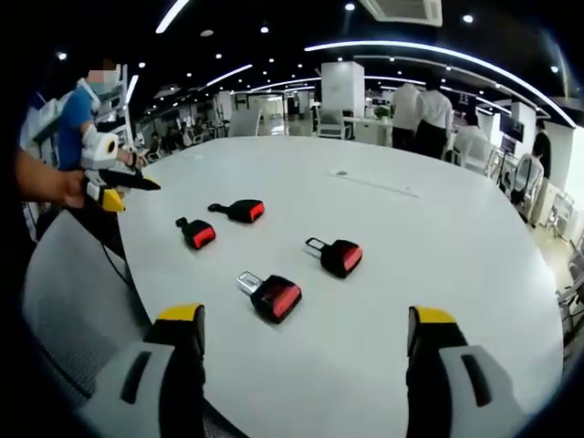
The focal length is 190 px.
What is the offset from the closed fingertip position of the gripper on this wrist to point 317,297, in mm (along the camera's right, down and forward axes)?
(19, 34, 112)

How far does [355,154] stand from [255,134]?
40.57 inches

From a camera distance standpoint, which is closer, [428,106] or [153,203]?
[153,203]

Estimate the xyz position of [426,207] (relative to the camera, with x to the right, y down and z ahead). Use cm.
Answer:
(32.6, -4.0, 41.5)

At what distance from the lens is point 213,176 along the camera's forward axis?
66.7 centimetres

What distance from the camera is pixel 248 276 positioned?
269 millimetres

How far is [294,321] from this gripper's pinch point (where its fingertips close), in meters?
0.100

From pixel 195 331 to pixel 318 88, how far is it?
6629 mm

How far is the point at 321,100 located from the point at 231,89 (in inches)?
144.74

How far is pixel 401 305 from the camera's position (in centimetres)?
21.2

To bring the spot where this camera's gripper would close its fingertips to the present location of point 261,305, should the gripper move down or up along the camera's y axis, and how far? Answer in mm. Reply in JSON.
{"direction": "down", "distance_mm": 32}

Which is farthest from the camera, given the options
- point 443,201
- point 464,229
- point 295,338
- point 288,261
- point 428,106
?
point 428,106

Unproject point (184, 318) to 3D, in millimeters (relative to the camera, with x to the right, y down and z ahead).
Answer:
(-61, 51, 81)

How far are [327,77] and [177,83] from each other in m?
4.831

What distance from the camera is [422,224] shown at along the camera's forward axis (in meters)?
0.360

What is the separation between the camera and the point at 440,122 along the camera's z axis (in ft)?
5.332

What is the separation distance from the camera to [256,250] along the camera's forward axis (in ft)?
1.041

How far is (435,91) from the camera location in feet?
4.827

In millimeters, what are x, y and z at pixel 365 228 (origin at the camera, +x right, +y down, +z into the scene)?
(127, 10, 355)

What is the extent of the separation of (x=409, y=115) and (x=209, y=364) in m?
2.801

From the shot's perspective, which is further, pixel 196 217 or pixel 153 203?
pixel 153 203

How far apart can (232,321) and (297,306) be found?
85 mm

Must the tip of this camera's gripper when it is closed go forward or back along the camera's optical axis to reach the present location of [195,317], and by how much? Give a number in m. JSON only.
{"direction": "back", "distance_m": 0.041}

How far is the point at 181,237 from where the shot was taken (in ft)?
1.161

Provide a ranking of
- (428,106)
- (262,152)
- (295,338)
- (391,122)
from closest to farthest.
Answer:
(295,338)
(262,152)
(428,106)
(391,122)

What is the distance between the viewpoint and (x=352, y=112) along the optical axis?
13.753ft

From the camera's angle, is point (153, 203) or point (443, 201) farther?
point (153, 203)
